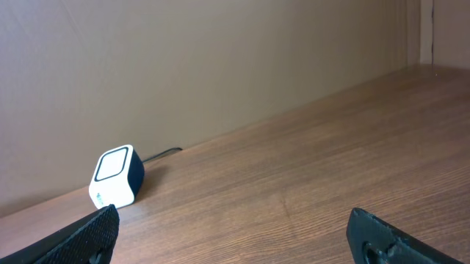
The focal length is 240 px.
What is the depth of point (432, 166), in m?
0.314
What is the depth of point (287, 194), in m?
0.361
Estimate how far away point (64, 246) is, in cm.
6.5
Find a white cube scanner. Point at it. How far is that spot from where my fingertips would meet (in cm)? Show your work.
Where the fingertips would meet: at (232, 218), depth: about 9.5 cm
White cube scanner: at (118, 176), depth: about 47.9 cm
Forward = object depth - fingertip depth = 47.9 - 9.5 = 38.4 cm
Right of the fingertips: about -23.1 cm
Down from the fingertips: about 5.7 cm
Distance = sqrt(forward^2 + right^2 + down^2) = sqrt(38.4^2 + (-23.1)^2 + 5.7^2) = 45.2 cm
